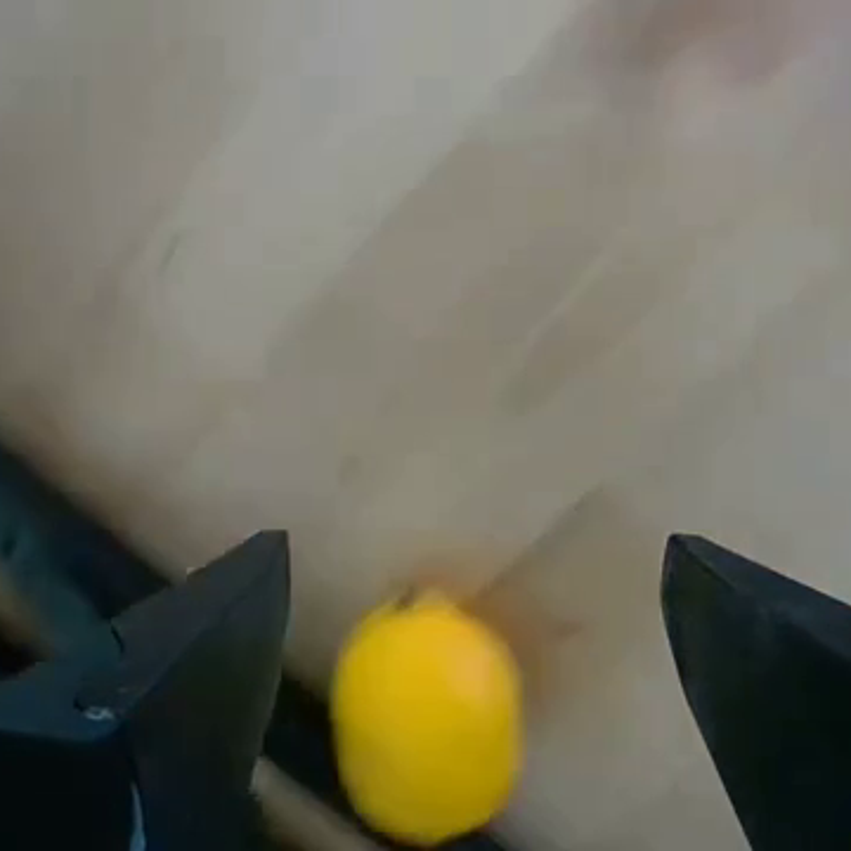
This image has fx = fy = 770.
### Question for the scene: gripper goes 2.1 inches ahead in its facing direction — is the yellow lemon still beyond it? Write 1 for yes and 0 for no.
1

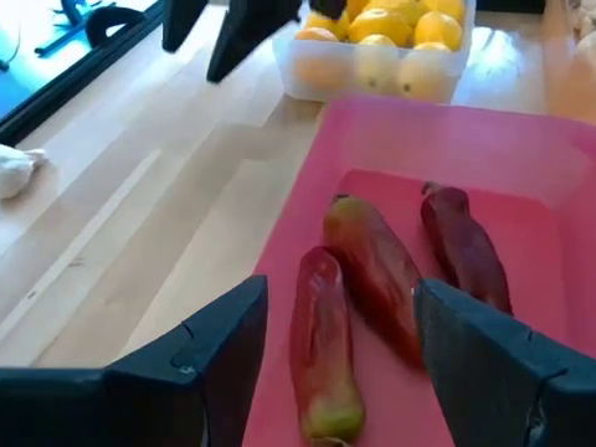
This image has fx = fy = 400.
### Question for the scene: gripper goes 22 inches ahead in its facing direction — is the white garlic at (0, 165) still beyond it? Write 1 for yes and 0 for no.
0

